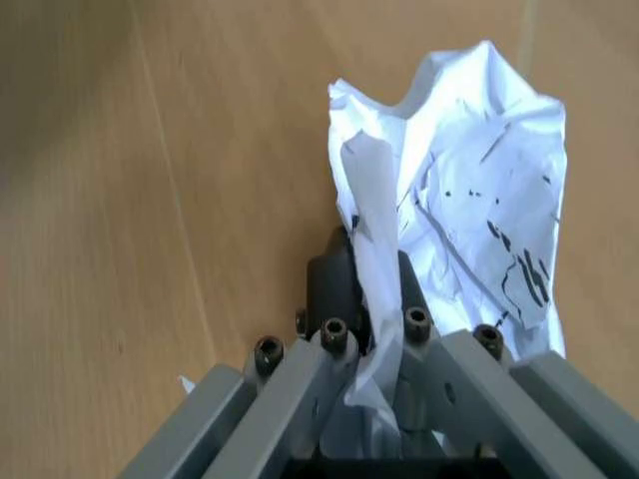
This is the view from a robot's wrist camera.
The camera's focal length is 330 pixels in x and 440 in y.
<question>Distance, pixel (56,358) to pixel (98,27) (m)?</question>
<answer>approximately 0.221 m</answer>
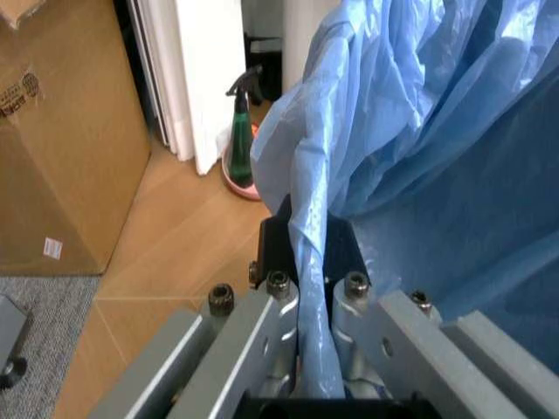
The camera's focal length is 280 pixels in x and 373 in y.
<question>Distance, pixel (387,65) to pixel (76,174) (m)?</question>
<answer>approximately 0.565 m</answer>
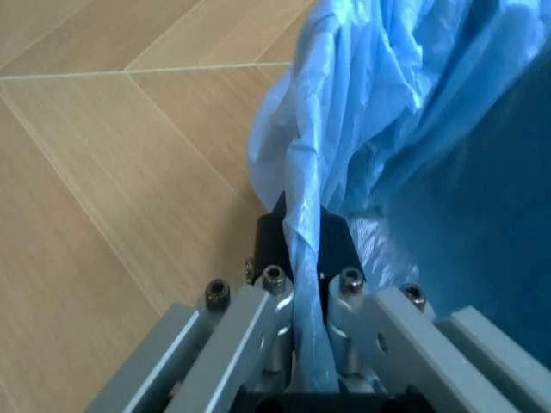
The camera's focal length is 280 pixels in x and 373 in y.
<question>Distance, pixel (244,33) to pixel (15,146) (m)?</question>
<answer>approximately 0.343 m</answer>
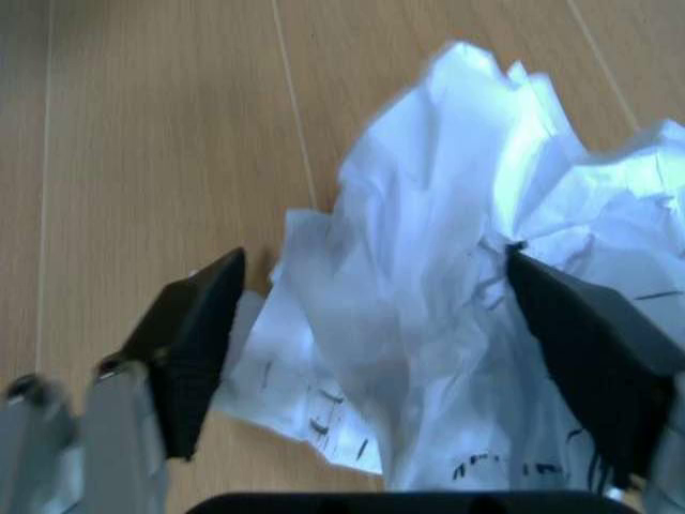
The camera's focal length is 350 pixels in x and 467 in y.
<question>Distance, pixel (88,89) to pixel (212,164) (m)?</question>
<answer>approximately 0.096 m</answer>
